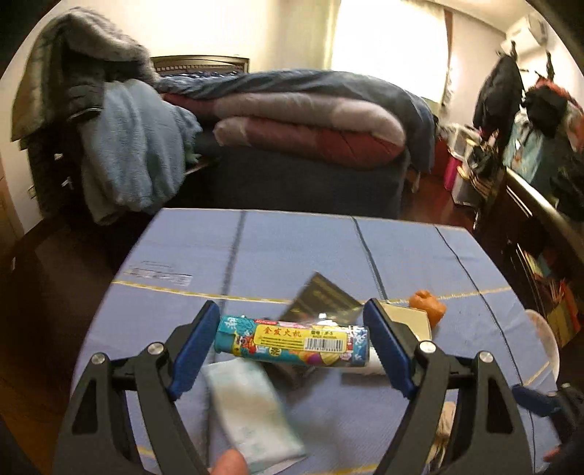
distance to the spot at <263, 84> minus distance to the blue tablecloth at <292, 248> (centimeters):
25.2
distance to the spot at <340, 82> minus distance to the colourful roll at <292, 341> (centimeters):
33.2
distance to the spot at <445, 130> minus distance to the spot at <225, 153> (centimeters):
133.0
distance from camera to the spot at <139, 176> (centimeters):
38.6
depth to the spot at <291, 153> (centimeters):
54.8
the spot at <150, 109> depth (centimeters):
40.1
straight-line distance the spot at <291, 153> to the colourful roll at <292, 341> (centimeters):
52.4
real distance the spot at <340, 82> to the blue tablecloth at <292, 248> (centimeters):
44.8
